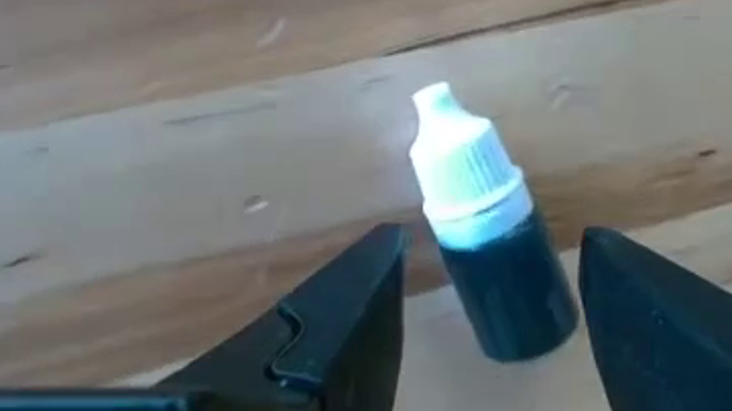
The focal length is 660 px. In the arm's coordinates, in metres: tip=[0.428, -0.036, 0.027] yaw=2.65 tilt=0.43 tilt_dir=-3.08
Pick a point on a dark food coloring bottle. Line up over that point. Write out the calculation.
Dark food coloring bottle: at (489, 255)
Where the gripper would land: (504, 258)
Gap right in the picture ≈ -0.003 m
Gap up in the picture ≈ 0.001 m
Picture right, in the arm's axes = (cos(yaw), sin(yaw)) = (cos(2.65), sin(2.65)) = (-0.882, 0.472)
Picture up, in the arm's axes = (-sin(yaw), cos(yaw)) = (-0.472, -0.882)
Move = gap right × picture right + gap up × picture up = -0.003 × (-0.882, 0.472) + 0.001 × (-0.472, -0.882) = (0.002, -0.002) m
New position = tip + move = (0.428, -0.036) + (0.002, -0.002) = (0.430, -0.038) m
Distance to move = √(0.002² + (-0.002)²) = 0.003 m
Lined up already (within 0.02 m)? 0.003 < 0.02, so yes
